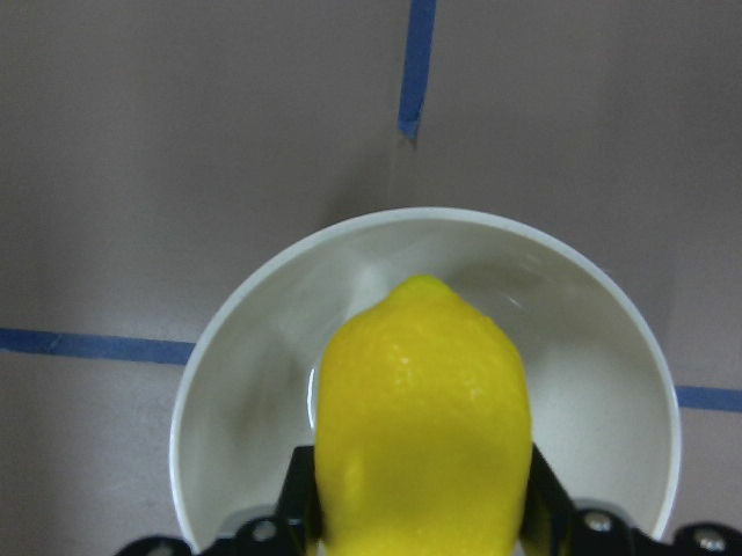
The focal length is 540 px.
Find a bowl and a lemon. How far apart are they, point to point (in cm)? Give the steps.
Bowl: pixel (604, 404), depth ≈ 18.4 cm
Lemon: pixel (423, 440), depth ≈ 11.9 cm
Gap across the image ≈ 6.8 cm
Depth gap = 18.4 − 11.9 = 6.5 cm
Distance = √(gap across the image² + depth gap²) = √(6.8² + 6.5²) = 9.4 cm
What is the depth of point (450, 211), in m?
0.148
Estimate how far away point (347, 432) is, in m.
0.121
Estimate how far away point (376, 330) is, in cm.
12.7
